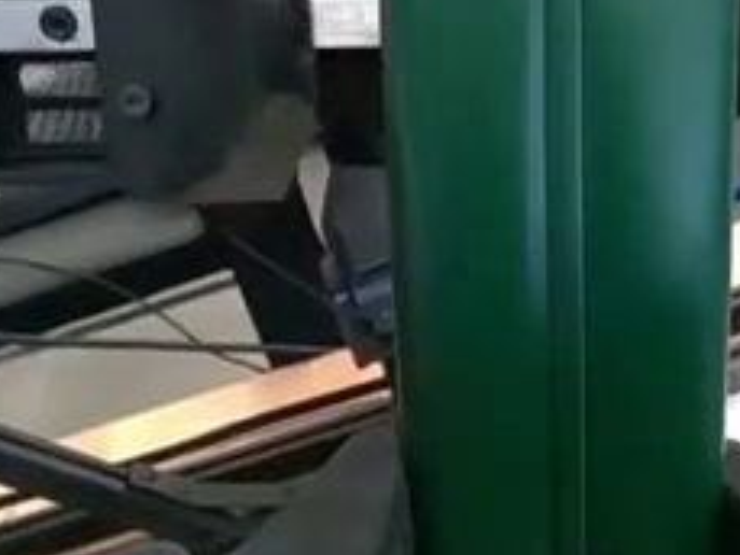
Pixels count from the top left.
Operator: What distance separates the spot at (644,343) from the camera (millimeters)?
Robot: 88 mm
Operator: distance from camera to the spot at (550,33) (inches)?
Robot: 3 in
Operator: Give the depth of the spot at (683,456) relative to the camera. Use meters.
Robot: 0.09 m
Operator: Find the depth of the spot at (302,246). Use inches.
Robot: 33 in
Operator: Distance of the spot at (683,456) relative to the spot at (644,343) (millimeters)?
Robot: 11 mm
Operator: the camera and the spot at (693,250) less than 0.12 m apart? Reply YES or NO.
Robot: YES
